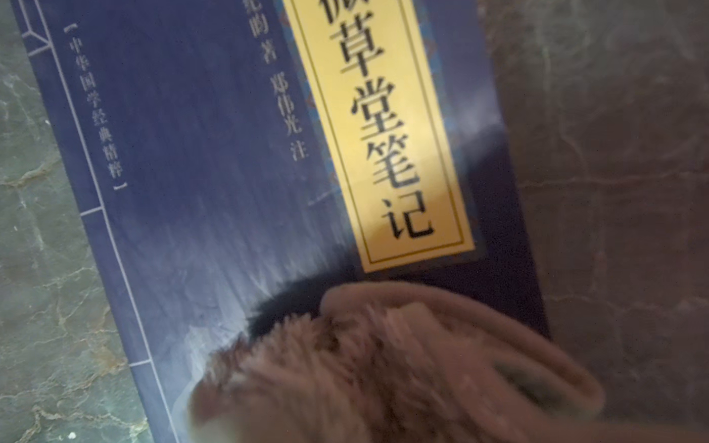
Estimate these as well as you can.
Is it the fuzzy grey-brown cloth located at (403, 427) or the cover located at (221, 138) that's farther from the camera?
The cover.
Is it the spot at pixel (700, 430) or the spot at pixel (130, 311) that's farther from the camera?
The spot at pixel (130, 311).
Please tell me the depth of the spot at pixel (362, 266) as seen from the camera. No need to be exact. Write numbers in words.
Ninety-one millimetres.
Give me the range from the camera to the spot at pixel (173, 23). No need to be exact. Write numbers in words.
Ninety-nine millimetres.
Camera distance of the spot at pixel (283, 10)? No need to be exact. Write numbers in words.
Eighty-eight millimetres.
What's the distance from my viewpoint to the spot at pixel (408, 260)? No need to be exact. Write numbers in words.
Eighty-eight millimetres.
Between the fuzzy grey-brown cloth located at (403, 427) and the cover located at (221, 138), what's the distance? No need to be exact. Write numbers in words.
Eighty-four millimetres.
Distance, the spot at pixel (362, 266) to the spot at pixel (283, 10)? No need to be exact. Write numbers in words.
Sixty-five millimetres.
